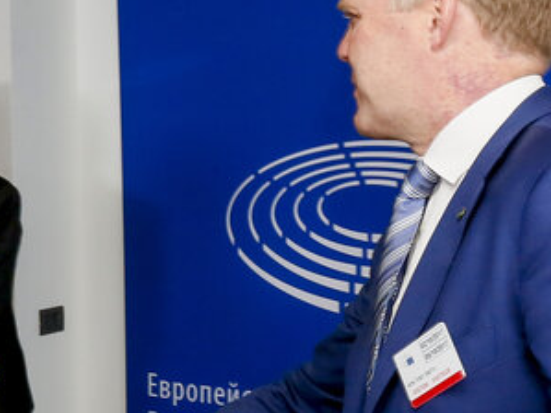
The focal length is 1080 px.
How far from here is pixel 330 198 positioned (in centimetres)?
310

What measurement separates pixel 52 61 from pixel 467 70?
2404mm

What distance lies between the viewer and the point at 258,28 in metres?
3.26

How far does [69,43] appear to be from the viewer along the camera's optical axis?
3650 millimetres

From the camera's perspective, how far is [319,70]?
3142mm

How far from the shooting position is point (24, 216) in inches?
138

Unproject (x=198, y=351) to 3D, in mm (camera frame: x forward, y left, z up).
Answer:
(3424, 246, -462)

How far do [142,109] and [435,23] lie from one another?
2.21 m

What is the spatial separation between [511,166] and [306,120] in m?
1.93

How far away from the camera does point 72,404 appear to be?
12.0 feet

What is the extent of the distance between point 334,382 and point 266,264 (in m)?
1.37

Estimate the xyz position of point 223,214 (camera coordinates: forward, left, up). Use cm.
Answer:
(337, 16, -3)

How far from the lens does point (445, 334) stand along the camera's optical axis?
123 cm

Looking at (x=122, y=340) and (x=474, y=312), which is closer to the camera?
(x=474, y=312)

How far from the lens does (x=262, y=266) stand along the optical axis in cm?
327

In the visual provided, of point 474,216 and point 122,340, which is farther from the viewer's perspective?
point 122,340

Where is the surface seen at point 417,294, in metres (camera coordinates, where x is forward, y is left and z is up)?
(1.30, -0.17, -0.11)

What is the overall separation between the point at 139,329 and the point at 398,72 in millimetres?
2268

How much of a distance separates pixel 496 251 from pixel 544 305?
4.2 inches

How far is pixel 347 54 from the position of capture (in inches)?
61.3
